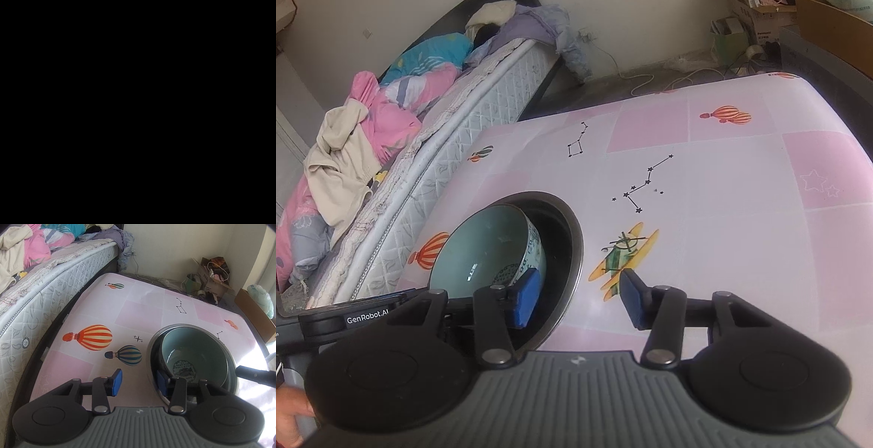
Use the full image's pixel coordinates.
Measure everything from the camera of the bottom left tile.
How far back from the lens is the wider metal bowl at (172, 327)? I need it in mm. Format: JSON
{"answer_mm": 195}
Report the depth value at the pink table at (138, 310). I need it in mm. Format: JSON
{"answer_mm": 306}
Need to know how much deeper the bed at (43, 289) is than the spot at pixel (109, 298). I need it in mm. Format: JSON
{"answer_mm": 65}
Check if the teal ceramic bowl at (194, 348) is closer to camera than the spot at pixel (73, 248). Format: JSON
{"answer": true}
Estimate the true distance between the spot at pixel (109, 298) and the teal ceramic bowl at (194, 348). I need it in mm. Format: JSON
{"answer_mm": 240}
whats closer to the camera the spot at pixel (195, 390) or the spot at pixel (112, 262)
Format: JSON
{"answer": "spot at pixel (195, 390)"}
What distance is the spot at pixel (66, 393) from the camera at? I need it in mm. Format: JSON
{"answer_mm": 77}
